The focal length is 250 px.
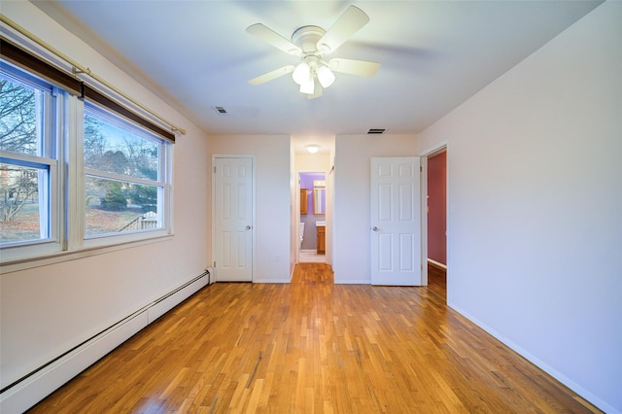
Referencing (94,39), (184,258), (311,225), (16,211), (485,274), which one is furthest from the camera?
(311,225)

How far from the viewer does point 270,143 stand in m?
4.18

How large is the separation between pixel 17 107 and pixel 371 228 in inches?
153

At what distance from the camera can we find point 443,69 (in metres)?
2.21

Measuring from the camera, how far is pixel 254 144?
13.8ft

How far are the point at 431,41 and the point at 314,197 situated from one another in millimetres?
5733

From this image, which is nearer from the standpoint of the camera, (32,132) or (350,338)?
(32,132)

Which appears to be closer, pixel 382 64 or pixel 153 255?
pixel 382 64

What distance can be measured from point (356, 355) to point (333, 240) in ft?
7.63

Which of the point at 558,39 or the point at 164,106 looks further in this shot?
the point at 164,106

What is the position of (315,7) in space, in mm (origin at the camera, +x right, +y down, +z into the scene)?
(27, -1241, 1543)

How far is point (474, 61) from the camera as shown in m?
2.09

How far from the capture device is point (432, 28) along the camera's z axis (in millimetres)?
1712

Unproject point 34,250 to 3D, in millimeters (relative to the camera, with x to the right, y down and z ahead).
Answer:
(-1756, 275, 1576)

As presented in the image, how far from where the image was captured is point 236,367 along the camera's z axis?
1.90 metres

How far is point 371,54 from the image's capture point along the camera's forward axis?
2.03m

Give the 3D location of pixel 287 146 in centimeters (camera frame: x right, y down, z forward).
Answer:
(-40, -102, 416)

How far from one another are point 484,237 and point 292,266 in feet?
9.95

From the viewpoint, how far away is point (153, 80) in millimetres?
2426

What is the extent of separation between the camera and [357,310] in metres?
3.01

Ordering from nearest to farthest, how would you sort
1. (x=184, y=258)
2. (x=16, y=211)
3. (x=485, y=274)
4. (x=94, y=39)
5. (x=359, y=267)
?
(x=16, y=211), (x=94, y=39), (x=485, y=274), (x=184, y=258), (x=359, y=267)

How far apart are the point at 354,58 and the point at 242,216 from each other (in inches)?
117

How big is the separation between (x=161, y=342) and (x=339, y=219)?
112 inches
